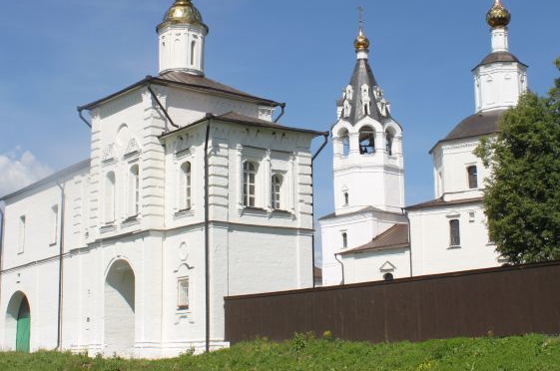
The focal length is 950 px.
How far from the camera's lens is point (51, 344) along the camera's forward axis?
33.0m

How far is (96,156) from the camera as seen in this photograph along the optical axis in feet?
99.5

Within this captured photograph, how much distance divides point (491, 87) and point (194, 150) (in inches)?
1026

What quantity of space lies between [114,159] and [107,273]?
11.6ft

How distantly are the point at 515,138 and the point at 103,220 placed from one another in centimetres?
1287

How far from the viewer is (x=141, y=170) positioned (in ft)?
91.2

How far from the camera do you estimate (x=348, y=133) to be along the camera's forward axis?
57310 millimetres

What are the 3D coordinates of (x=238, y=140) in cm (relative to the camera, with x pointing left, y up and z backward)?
(119, 129, -2698)

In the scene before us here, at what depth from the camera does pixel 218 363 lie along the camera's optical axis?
20743mm

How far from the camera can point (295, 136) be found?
1112 inches

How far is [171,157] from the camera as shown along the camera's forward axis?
91.3ft

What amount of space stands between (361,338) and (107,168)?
11879 millimetres

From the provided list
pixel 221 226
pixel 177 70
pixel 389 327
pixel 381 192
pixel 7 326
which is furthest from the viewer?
pixel 381 192

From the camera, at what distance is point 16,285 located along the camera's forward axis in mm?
36890

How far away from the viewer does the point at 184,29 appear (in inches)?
1250

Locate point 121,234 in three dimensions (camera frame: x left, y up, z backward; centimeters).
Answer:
(471, -146, -2842)

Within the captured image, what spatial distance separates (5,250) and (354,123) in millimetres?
24646

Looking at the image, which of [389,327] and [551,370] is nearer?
[551,370]

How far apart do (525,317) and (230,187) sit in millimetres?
10735

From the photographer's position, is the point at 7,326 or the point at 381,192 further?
the point at 381,192

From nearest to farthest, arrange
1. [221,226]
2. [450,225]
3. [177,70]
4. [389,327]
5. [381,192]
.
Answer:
[389,327] < [221,226] < [177,70] < [450,225] < [381,192]

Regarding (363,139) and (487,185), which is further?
(363,139)

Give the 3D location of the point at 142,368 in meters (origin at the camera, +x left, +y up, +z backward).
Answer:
(3.04, -4.04, -21.29)
